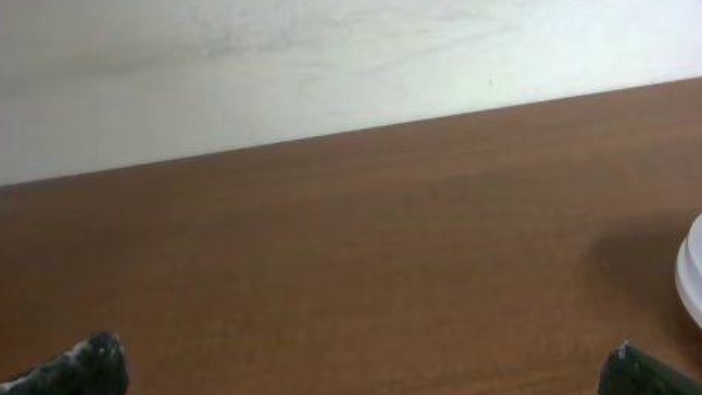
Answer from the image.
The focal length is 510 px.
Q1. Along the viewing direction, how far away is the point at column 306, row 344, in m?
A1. Around 0.337 metres.

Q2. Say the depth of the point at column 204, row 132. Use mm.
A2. Roughly 640 millimetres.

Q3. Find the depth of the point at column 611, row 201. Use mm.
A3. Roughly 407 millimetres.

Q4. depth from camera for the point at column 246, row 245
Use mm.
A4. I'd estimate 453 millimetres.

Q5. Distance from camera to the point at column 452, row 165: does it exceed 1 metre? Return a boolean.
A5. false

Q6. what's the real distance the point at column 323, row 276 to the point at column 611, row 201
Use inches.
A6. My estimate is 9.5 inches.

